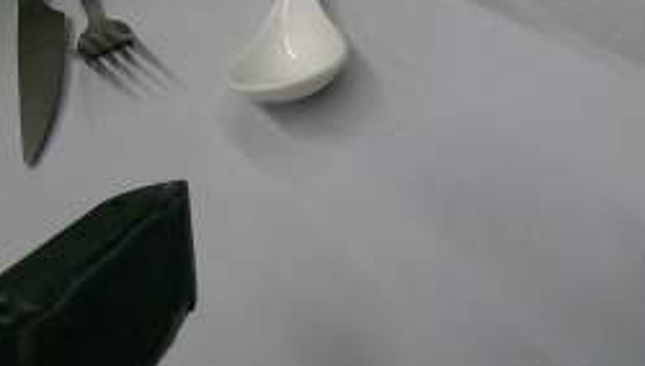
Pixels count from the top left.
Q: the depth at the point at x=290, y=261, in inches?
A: 6.4 inches
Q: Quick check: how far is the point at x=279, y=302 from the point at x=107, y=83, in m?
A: 0.132 meters
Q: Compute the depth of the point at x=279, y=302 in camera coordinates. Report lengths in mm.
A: 156 millimeters
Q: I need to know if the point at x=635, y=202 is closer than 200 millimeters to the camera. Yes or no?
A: yes
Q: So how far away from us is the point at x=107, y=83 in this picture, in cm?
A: 23.8 centimeters
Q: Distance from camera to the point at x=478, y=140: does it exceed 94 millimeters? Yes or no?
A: yes
